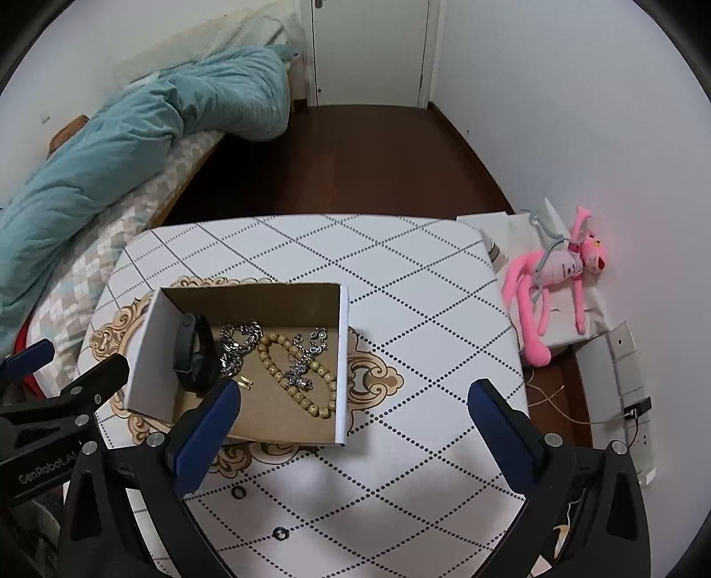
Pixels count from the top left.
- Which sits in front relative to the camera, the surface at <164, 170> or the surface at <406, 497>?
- The surface at <406, 497>.
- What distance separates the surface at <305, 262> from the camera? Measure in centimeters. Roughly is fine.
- ~31 centimetres.
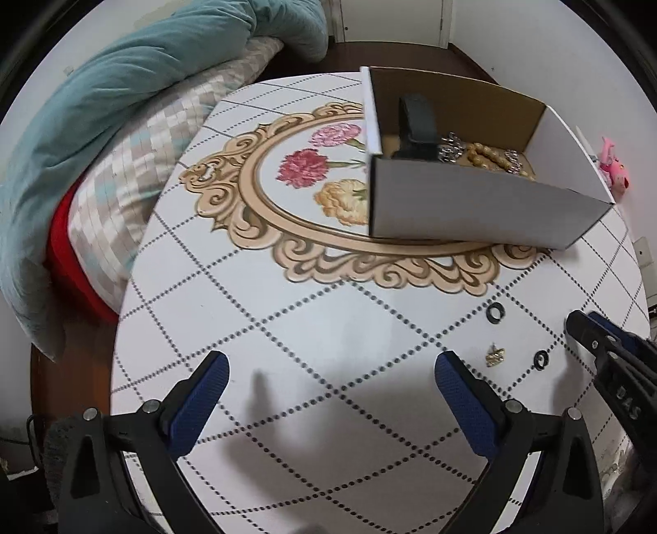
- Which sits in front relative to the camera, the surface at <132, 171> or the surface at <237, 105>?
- The surface at <132, 171>.
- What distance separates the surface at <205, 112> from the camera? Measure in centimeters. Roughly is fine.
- ~28 centimetres.
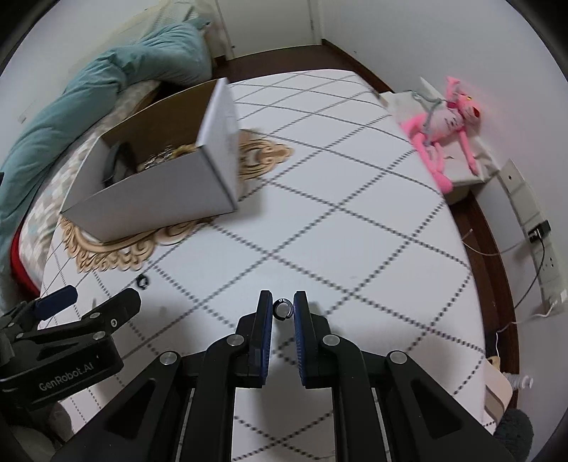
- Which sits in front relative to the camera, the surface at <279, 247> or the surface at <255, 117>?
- The surface at <279, 247>.
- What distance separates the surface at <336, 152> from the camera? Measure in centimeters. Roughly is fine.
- ~19 centimetres.
